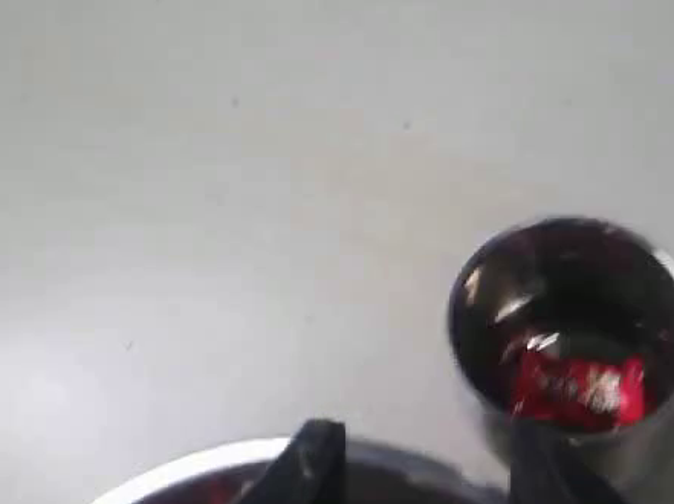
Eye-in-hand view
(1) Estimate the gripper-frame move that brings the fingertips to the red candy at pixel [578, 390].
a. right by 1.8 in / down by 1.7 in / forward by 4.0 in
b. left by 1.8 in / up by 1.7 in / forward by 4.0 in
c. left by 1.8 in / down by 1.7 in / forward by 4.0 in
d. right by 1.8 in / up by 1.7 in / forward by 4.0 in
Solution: a
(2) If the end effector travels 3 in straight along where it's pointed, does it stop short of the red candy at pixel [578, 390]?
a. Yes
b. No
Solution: a
